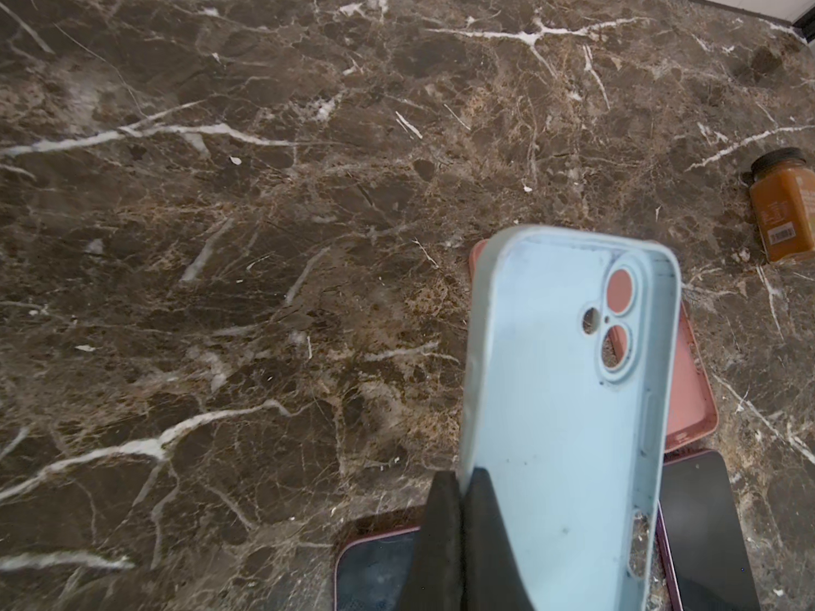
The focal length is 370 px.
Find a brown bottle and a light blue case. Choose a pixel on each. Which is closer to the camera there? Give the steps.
Brown bottle: pixel (796, 227), depth ~ 35.0 cm
Light blue case: pixel (563, 421), depth ~ 11.0 cm
Compare the depths: 11.0 < 35.0
Closer to the camera: light blue case
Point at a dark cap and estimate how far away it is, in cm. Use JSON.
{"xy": [785, 154], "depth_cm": 36.6}
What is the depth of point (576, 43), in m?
0.365
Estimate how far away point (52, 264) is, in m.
0.186
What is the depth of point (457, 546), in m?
0.071
